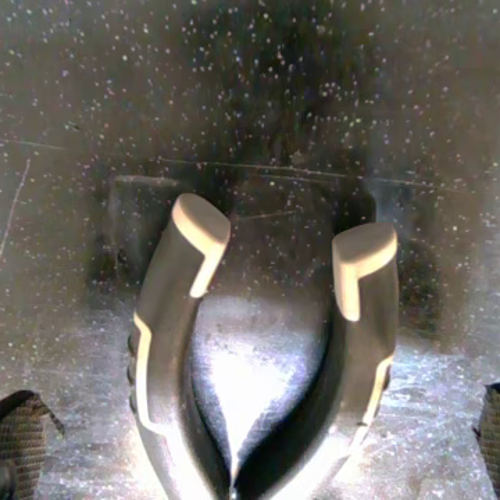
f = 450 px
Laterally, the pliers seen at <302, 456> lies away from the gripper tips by 12 mm to the right.
